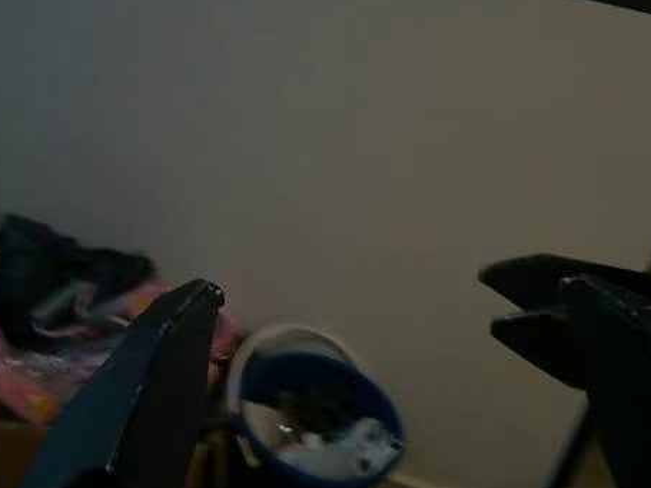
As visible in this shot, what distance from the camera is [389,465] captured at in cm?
92.0

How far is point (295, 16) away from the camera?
0.909 m

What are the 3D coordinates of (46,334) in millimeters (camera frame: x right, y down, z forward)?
(-417, 134, 892)

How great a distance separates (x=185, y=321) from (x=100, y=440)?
2.6 cm

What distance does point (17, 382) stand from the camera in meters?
0.821

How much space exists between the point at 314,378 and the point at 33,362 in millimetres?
448

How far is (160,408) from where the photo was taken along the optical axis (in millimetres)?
77

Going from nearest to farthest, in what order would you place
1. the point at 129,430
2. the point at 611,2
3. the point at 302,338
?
the point at 129,430 → the point at 611,2 → the point at 302,338

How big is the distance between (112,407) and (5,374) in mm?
872

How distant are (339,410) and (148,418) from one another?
38.07 inches

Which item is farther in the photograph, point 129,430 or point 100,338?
point 100,338

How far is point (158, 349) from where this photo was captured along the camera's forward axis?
0.082m

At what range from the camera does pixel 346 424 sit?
0.993 metres

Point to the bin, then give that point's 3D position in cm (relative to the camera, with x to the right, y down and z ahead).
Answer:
[309, 412], at (-2.5, 28.6, 100.2)

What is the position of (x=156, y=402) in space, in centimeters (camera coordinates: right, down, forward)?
(-2.2, 2.0, 7.7)

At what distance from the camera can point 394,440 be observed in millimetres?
957

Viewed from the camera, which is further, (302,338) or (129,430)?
(302,338)

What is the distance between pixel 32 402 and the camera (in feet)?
2.668
